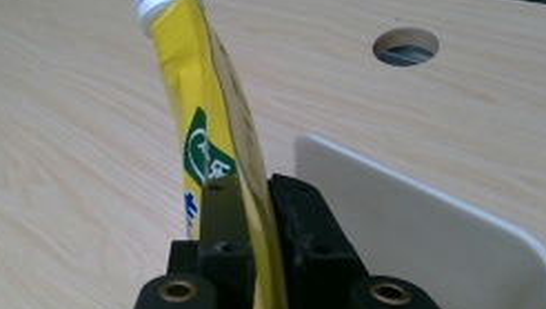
Depth estimate for the point at (83,98), please. No need to be exact.
43 cm
between the point at (471,303) and the point at (87,158) which is further from camera
the point at (87,158)
What's the depth to the point at (329,45)? No need to be exact.
42 cm
How much distance separates the camera from the tray @ (451,245)? No need to be exact.
21 cm
Could you figure out which of the point at (276,136) and the point at (338,163) is farther away?
the point at (276,136)
